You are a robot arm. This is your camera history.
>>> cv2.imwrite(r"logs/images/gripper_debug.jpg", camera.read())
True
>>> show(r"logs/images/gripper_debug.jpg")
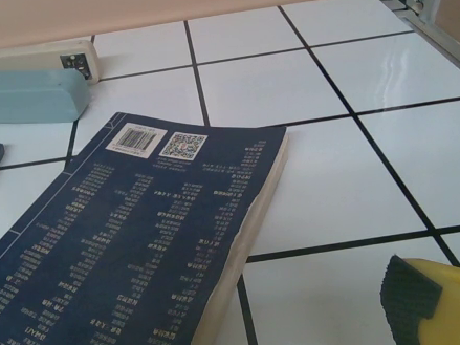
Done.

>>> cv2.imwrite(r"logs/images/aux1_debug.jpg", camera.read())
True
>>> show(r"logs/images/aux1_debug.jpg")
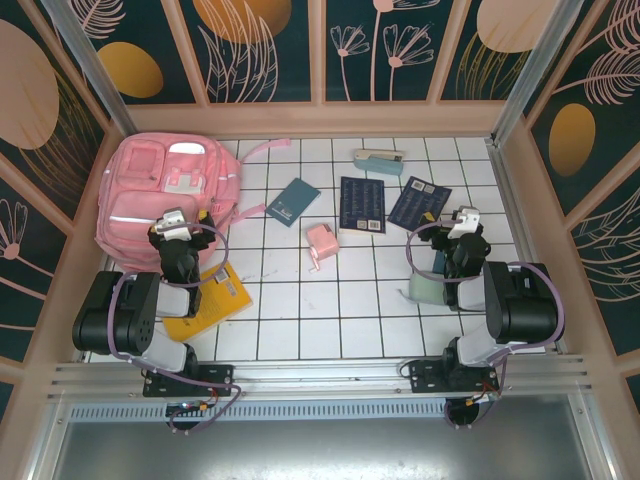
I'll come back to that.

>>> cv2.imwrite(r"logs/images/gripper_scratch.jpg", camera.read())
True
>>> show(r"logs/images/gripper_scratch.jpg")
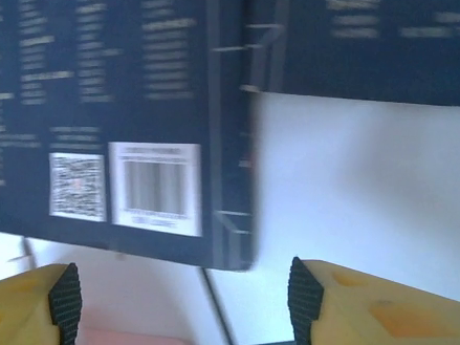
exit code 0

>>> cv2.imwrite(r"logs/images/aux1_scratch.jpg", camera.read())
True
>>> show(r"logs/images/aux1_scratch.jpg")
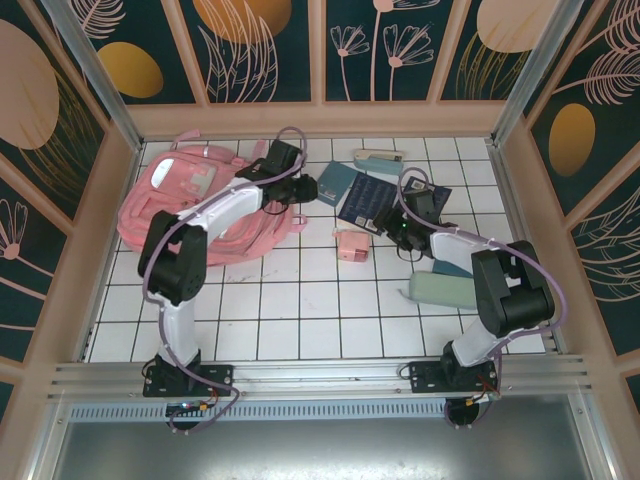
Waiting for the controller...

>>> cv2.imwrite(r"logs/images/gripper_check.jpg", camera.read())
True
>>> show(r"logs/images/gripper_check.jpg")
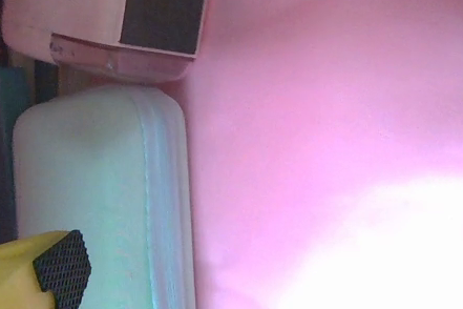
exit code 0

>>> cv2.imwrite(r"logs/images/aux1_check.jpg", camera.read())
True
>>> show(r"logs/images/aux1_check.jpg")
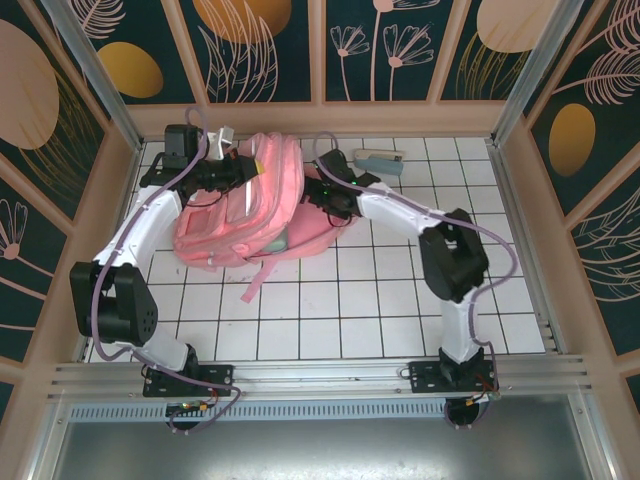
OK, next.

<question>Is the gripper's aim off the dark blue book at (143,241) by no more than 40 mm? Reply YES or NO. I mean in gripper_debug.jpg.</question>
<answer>NO</answer>
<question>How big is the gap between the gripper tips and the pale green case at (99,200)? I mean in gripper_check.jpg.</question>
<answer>Around 104 mm, I'd say.</answer>
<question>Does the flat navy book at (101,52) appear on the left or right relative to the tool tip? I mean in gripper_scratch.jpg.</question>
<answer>Left, no doubt.</answer>
